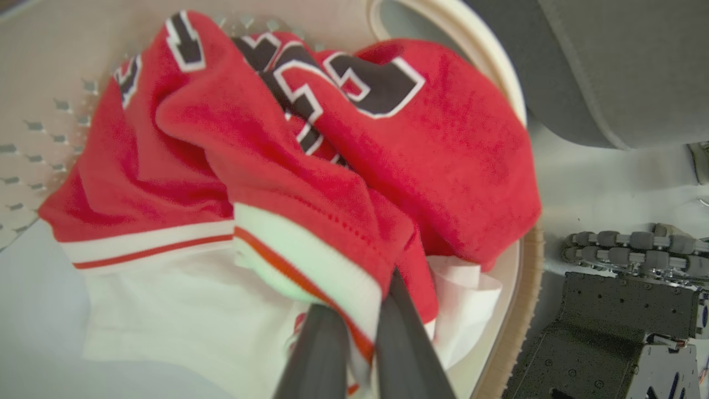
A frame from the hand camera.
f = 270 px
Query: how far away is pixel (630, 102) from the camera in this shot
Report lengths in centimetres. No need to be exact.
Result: Around 24 centimetres
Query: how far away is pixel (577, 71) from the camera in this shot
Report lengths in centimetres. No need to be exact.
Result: Around 25 centimetres
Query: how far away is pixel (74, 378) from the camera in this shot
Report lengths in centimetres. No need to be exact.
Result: Around 14 centimetres
